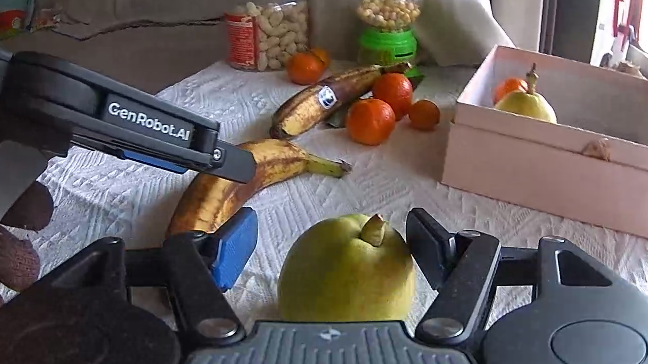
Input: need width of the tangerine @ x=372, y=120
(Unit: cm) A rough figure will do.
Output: 4
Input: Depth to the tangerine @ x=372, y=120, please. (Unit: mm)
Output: 315
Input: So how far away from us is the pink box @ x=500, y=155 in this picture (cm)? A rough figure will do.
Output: 24
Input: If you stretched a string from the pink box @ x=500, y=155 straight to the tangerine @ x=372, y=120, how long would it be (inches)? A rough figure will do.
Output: 4
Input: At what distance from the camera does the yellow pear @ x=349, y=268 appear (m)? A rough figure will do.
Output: 0.10
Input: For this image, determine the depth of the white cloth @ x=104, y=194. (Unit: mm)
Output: 253
